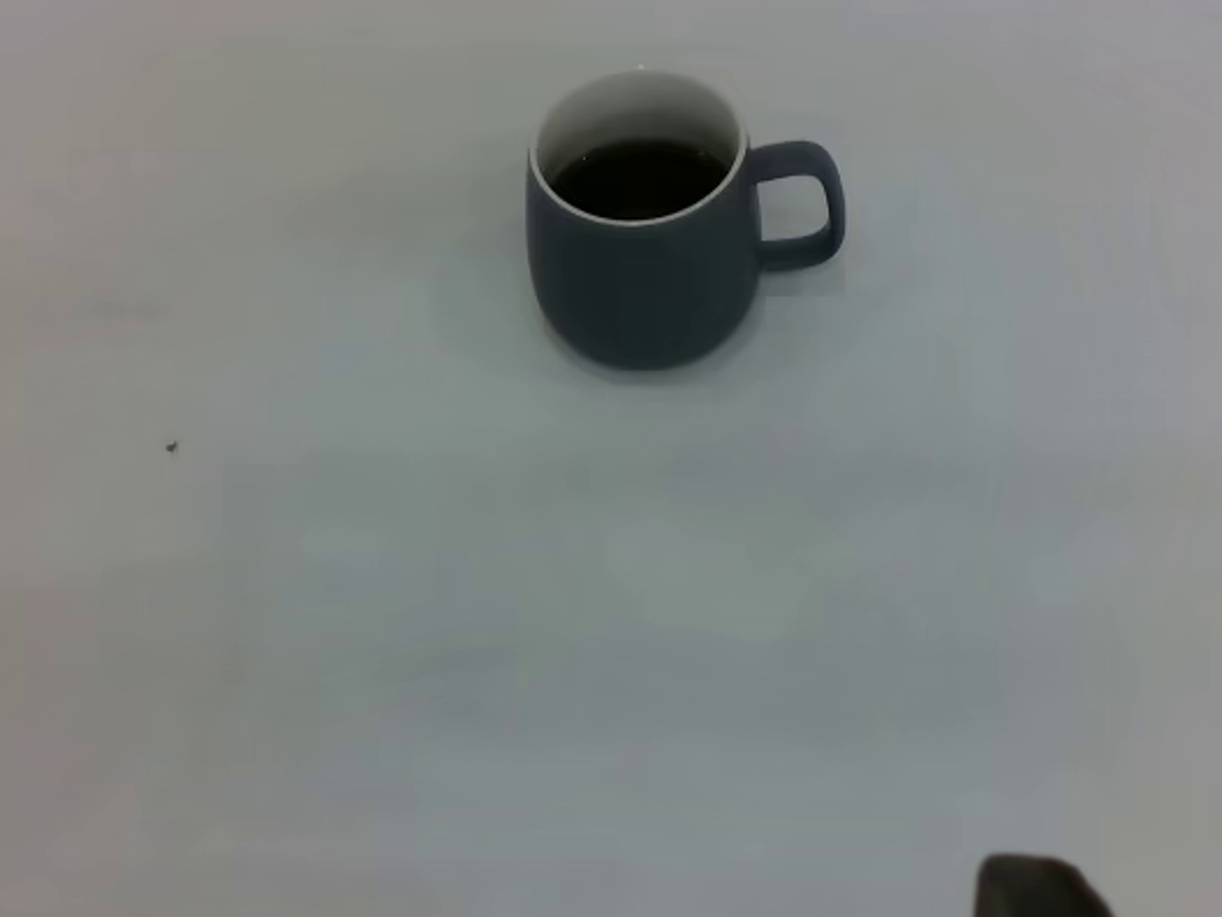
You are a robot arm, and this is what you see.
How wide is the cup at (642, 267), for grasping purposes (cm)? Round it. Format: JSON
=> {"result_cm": 11}
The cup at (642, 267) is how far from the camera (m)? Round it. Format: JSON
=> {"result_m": 0.53}
